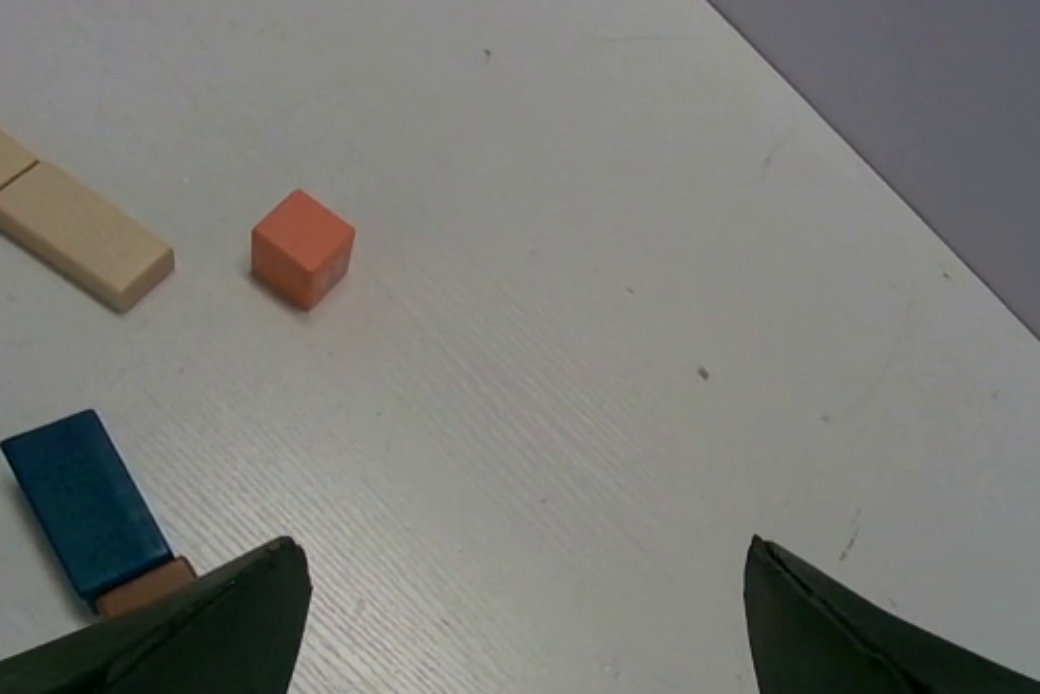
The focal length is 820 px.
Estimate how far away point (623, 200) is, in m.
0.429
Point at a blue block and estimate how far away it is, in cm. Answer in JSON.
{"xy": [86, 501], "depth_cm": 26.3}
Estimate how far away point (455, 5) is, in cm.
43.5
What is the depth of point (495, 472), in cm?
34.8
